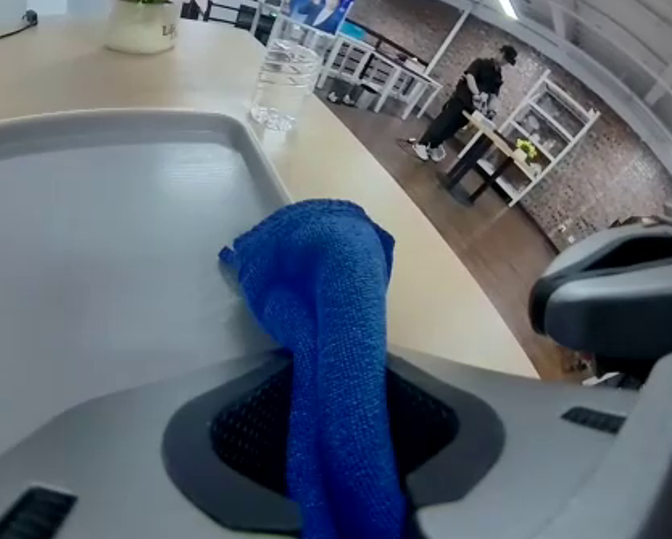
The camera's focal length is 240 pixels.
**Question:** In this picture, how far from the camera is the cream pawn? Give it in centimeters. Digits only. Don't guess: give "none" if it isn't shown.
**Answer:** none

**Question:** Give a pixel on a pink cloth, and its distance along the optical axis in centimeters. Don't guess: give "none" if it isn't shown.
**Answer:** none

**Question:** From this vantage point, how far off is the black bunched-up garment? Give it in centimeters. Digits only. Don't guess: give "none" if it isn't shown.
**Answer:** none

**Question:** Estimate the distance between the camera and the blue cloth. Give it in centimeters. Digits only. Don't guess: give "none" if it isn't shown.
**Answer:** 8.9

